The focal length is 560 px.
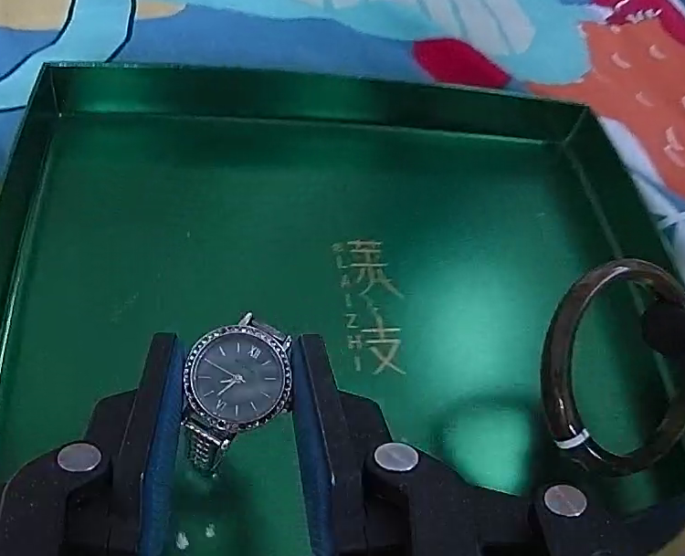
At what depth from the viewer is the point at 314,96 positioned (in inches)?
10.46

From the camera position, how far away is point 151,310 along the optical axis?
0.671ft

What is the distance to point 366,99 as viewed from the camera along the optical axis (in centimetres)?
27.3

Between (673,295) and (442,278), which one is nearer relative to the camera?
(673,295)

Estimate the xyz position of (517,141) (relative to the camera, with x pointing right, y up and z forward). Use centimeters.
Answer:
(10.4, 7.5, 31.0)

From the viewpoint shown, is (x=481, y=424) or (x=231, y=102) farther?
(x=231, y=102)

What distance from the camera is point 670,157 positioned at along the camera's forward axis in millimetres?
321

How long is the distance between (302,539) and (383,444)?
0.348 ft

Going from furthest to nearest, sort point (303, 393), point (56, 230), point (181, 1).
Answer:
point (181, 1) > point (56, 230) > point (303, 393)

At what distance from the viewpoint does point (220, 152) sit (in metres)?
0.256

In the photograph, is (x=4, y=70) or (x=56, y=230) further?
(x=4, y=70)

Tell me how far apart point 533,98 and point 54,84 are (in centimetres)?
25.1

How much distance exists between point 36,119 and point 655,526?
1.055 ft

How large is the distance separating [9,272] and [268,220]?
0.364 ft

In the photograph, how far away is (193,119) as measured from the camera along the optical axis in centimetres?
26.1

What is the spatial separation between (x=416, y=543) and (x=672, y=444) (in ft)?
0.515

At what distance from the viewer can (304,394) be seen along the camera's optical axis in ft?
0.328

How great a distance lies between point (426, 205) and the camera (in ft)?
0.878

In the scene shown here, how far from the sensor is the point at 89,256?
0.690 ft

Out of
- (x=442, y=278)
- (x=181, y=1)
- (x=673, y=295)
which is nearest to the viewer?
(x=673, y=295)

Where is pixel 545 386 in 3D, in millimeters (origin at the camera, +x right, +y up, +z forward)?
(66, -36, 172)

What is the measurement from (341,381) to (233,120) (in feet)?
0.461

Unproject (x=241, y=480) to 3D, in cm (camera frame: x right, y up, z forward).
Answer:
(-3.1, -6.9, 18.0)
